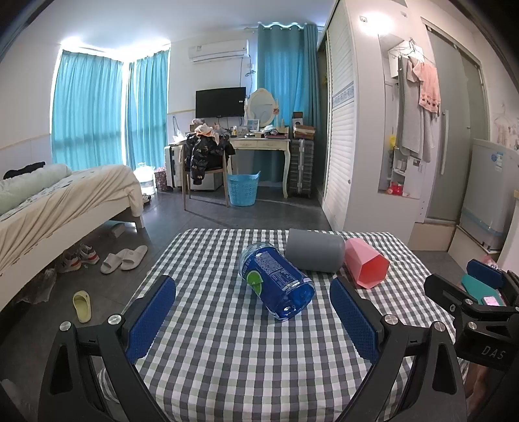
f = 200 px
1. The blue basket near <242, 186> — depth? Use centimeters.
200.9 centimeters
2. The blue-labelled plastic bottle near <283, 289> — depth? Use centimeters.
22.2 centimeters
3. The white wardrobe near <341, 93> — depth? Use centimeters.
123.9 centimeters
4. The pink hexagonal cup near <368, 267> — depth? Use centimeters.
27.6 centimeters
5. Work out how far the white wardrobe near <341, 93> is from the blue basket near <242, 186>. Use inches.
51.6 inches
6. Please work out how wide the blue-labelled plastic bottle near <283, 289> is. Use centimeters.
6.0 centimeters
